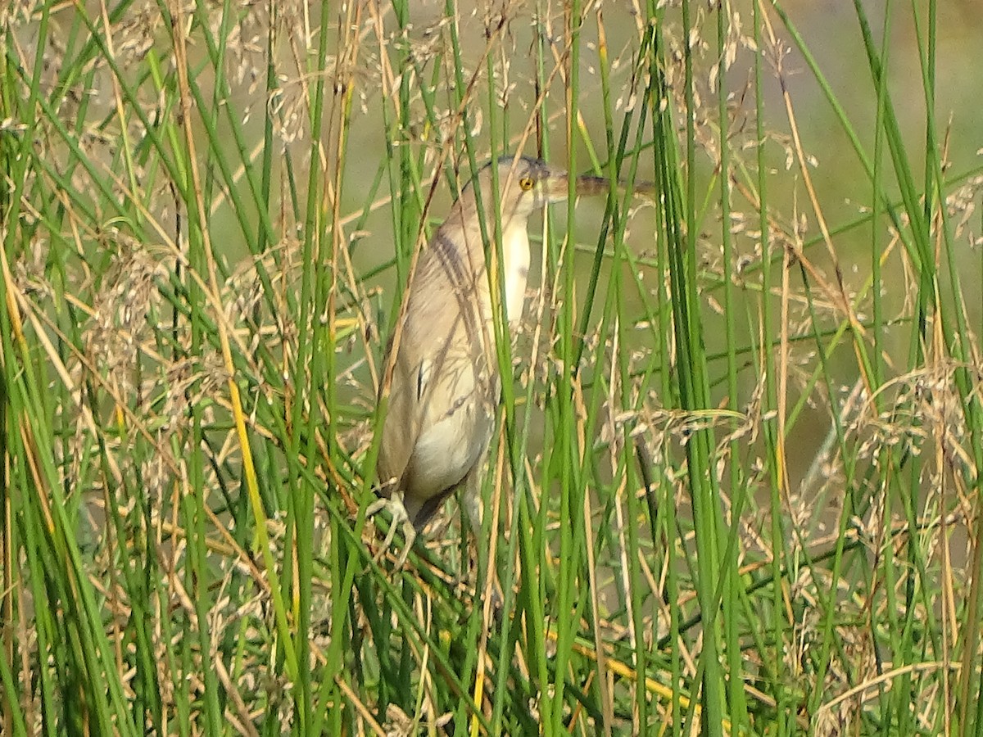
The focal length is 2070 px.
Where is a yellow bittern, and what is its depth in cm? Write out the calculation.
Position in the image: (457, 345)
Opposite edges: (401, 563), (516, 159)
Size in the image = √((516 − 401)² + (563 − 159)²) = 420 px
Physical size ≈ 21.0 cm
Depth = focal length × physical size / size in the image = 2070 × 21.0 / 420 = 103.5 cm
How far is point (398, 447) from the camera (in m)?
1.06
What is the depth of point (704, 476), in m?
0.73
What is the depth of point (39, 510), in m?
0.77
